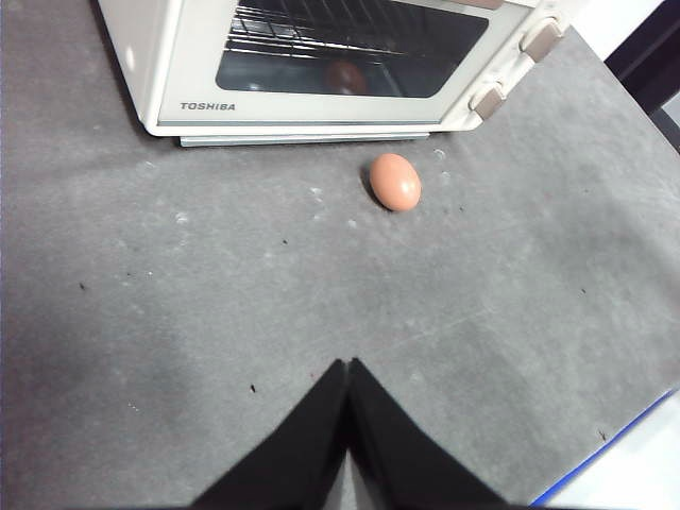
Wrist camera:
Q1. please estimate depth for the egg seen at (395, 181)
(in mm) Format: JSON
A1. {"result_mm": 446}

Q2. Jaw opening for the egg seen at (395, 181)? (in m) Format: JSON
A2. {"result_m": 0.042}

